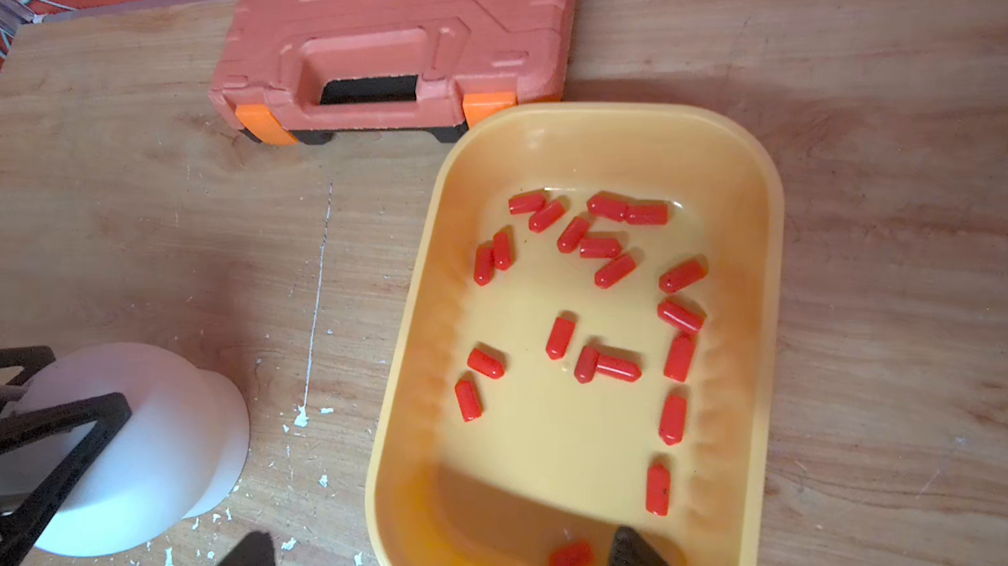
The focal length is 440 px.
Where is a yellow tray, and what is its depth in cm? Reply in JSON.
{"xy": [767, 262], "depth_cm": 19.1}
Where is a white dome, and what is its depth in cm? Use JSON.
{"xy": [169, 438], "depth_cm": 25.1}
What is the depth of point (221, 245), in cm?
37.8
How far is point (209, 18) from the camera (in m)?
0.464
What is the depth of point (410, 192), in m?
0.334
